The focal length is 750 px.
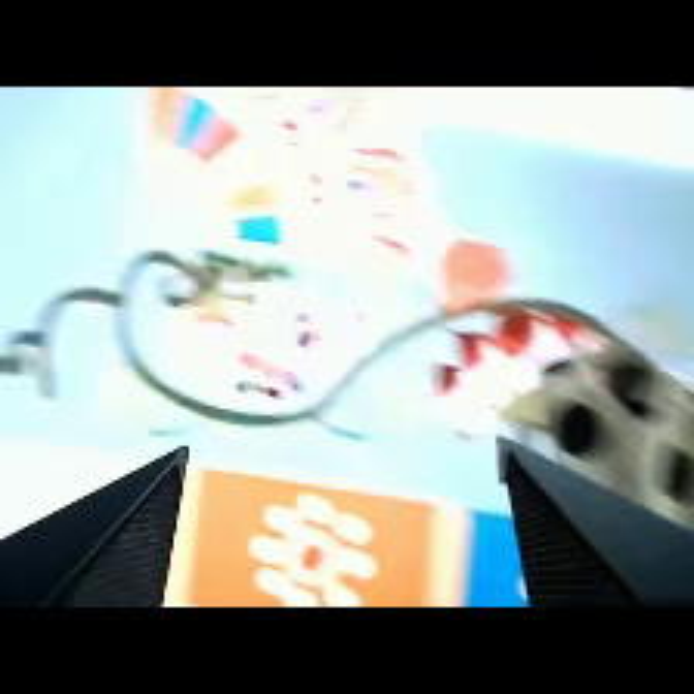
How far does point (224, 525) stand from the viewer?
379mm

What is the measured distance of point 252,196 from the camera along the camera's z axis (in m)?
0.37

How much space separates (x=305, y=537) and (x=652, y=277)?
0.22 meters

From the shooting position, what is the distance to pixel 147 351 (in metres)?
0.37

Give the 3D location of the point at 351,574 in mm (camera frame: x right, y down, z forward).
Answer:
(15, 111, 384)

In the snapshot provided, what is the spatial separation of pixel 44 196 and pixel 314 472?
0.630 feet

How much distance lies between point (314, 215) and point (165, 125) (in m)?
0.09

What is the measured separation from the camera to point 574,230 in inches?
15.00

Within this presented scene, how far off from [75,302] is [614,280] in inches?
10.77

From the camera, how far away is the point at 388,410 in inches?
15.03

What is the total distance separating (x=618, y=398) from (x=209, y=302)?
21.5 cm

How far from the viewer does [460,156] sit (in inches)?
14.87

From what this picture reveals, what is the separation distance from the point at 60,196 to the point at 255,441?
155 millimetres

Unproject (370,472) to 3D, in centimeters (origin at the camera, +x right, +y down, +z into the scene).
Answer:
(2.4, 5.8, 38.3)

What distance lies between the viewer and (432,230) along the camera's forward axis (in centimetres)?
37.9

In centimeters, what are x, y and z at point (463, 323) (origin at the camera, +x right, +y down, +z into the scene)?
(7.2, -1.8, 38.2)

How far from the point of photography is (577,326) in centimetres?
38.4

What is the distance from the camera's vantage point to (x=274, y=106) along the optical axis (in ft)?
1.22
